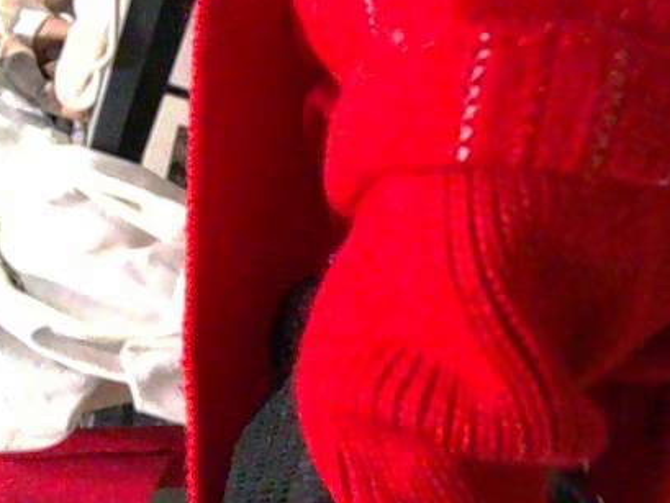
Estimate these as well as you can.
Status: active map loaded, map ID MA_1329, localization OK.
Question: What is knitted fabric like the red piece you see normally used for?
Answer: It is normally used to make warm clothing.

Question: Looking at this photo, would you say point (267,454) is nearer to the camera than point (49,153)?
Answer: yes

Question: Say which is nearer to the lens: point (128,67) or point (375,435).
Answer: point (375,435)

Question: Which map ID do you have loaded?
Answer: MA_1329

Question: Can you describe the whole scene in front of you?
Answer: Bright red knitted fabric with ribbed lines and small open stitches is bunched up close on the right, next to a flat red strip with a straight edge. Crumpled white material lies on the left, with a darker red item below it. Some dark grey textured material shows near the bottom, and there are a few unclear objects in the top left corner.

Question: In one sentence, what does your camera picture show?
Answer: It shows a close view of bunched red knitted fabric beside a flat red strip, with crumpled white material to the left.

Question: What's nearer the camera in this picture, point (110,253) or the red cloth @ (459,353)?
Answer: the red cloth @ (459,353)

